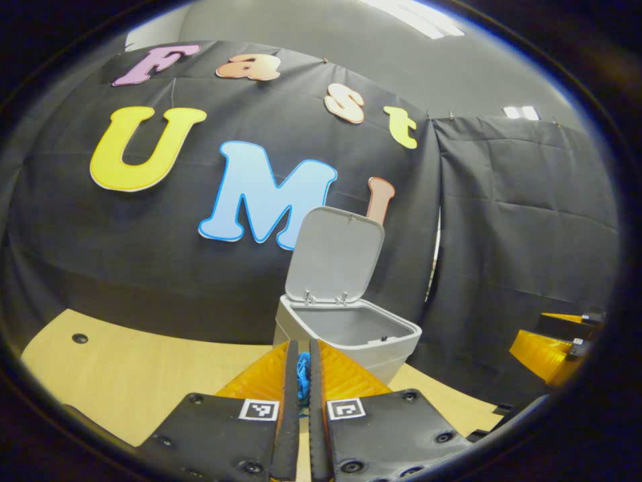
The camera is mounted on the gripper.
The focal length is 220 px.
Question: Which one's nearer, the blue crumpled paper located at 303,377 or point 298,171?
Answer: blue crumpled paper located at 303,377

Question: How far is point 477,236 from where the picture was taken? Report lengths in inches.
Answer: 33.4

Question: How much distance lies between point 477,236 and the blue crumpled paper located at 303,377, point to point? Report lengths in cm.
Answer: 109.4

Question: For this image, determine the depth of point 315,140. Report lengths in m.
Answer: 0.693

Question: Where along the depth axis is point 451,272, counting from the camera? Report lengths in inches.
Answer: 36.1

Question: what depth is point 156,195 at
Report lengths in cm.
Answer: 45.9

